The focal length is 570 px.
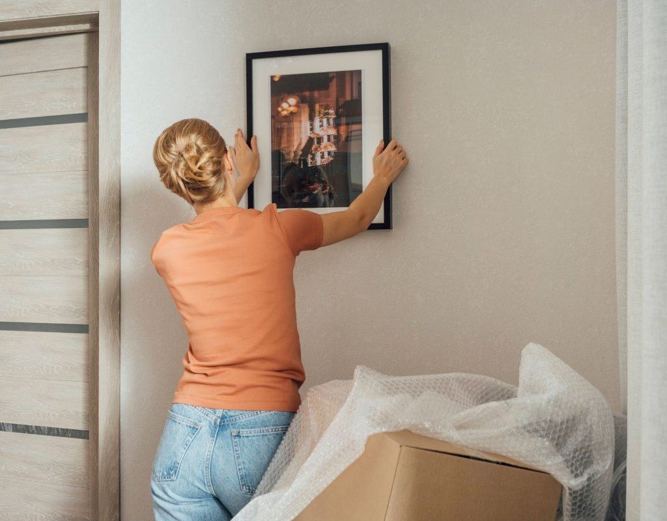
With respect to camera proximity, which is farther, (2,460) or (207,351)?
(2,460)

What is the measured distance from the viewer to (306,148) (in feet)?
5.49

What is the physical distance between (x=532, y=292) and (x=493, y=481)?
30.8 inches

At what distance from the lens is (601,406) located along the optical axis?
37.0 inches

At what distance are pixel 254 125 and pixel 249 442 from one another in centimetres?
95

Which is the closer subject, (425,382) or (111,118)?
(425,382)

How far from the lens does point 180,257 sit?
124cm

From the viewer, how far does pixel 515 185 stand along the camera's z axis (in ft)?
5.11

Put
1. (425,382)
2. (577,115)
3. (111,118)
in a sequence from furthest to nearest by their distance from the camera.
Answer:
(111,118) > (577,115) > (425,382)

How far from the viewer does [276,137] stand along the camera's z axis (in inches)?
66.7

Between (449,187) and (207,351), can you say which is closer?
(207,351)

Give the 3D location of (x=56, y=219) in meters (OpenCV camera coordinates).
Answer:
(-0.94, -0.14, 1.94)

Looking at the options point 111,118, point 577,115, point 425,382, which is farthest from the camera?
point 111,118

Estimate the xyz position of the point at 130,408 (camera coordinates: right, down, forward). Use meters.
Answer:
(-0.65, 0.47, 1.82)

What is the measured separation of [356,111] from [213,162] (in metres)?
0.55

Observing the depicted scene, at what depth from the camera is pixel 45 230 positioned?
196 centimetres

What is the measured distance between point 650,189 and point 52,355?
1890 millimetres

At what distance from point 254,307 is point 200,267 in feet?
0.47

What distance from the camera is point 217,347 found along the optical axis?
1229 mm

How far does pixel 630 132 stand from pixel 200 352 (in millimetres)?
927

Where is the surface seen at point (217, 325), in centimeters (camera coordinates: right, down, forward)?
(-25, 14, 123)

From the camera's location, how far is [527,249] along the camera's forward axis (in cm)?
155

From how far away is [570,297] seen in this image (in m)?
1.53
